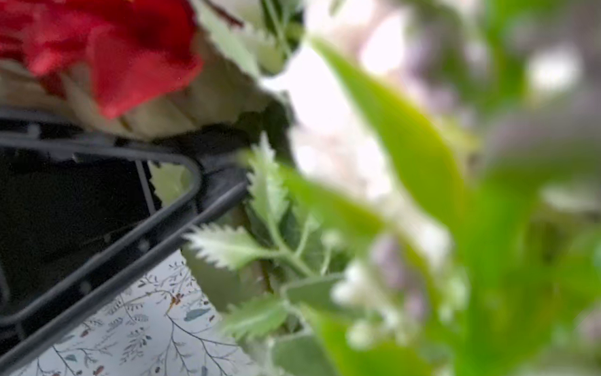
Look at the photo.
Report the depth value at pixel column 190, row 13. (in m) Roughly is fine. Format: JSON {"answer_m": 0.10}
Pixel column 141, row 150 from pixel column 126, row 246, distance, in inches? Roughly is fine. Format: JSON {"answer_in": 1}
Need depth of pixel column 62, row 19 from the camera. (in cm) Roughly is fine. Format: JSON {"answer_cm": 11}
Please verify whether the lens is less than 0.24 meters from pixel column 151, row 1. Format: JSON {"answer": true}
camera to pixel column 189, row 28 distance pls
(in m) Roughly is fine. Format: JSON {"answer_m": 0.10}
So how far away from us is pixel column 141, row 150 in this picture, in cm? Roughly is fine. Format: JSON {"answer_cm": 12}
